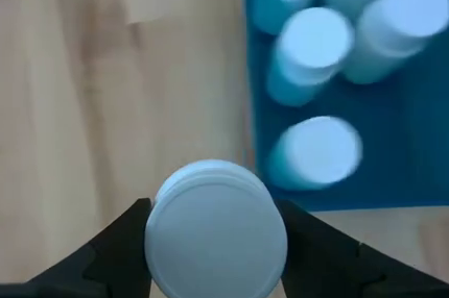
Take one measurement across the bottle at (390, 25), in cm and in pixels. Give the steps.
Real size ≈ 4.0 cm
Opposite edges: (371, 3), (415, 55)
Size in pixels = √((415 - 371)² + (55 - 3)²) = 68 px
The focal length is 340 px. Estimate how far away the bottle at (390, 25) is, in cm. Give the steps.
Distance from the camera = focal length · real size / size in pixels = 340 · 4.0 / 68 = 20.0 cm
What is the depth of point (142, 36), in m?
0.28
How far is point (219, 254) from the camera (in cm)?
9.0
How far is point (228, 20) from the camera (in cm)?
27.2
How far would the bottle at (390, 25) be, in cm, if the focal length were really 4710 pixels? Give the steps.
Distance from the camera = focal length · real size / size in pixels = 4710 · 4.0 / 68 = 277.1 cm
